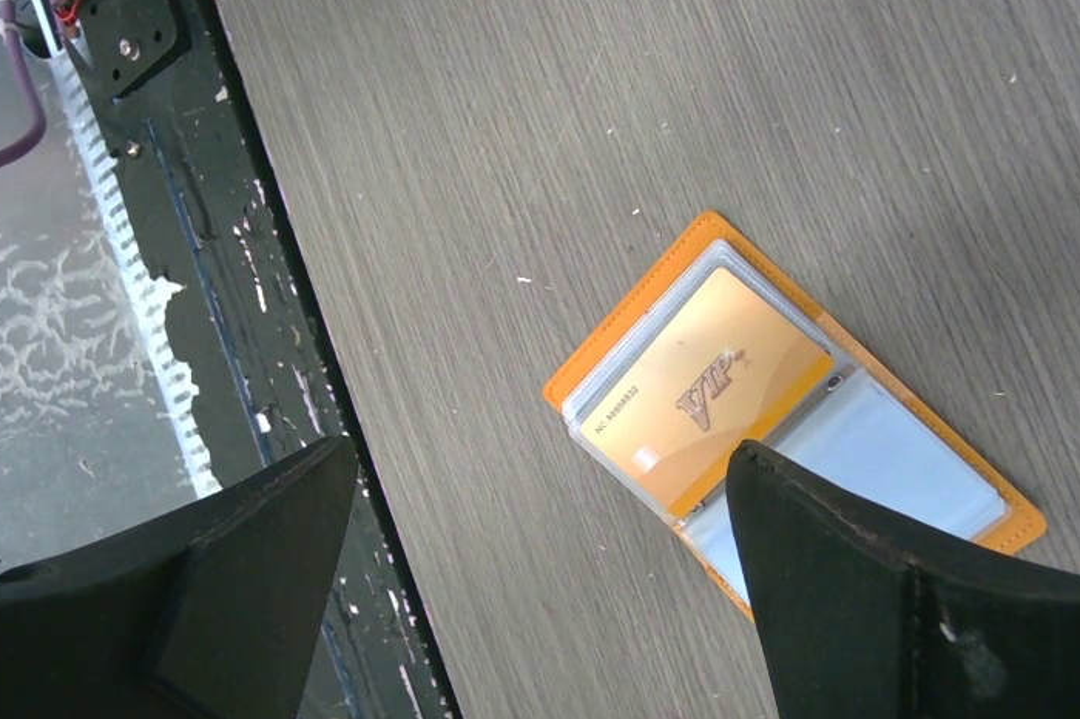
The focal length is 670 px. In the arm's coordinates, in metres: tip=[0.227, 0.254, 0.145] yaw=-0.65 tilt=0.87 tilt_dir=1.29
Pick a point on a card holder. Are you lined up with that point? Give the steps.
Card holder: pixel (718, 363)
Where the gripper would land if lowered vertically: (660, 398)
Offset right in the picture ≈ 0.022 m
Offset up in the picture ≈ 0.014 m
Picture right, in the arm's axes = (cos(yaw), sin(yaw)) = (cos(-0.65), sin(-0.65)) = (0.796, -0.605)
Picture up, in the arm's axes = (-sin(yaw), cos(yaw)) = (0.605, 0.796)
Move = offset right · picture right + offset up · picture up = 0.022 · (0.796, -0.605) + 0.014 · (0.605, 0.796) = (0.026, -0.002) m
Target = tip + move = (0.227, 0.254) + (0.026, -0.002) = (0.253, 0.252) m
Distance to move = √(0.026² + (-0.002)²) = 0.026 m
Lined up (within 0.02 m)? 0.026 ≥ 0.02, so no
